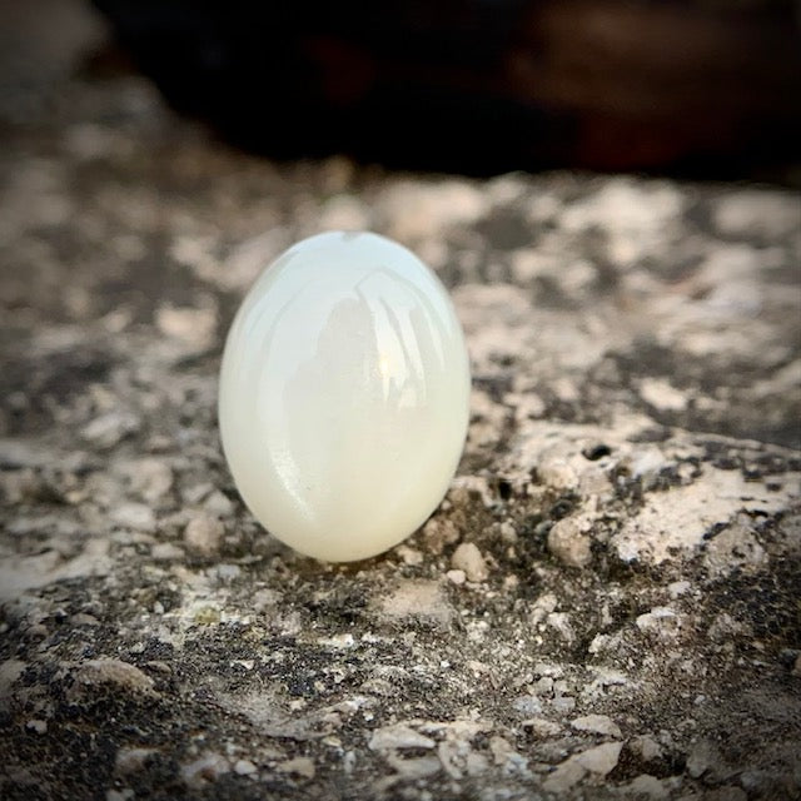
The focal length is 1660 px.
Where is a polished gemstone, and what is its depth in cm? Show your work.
Pixel: (344, 394)
Edge pixels: (334, 560), (352, 234)
Size in the image = √((352 − 334)² + (560 − 234)²) = 326 px
Physical size ≈ 1.6 cm
Distance = focal length × physical size ÷ size in the image = 1660 × 1.6 ÷ 326 = 8.1 cm
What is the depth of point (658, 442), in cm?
9.4
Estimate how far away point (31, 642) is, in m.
0.082
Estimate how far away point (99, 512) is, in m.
0.092
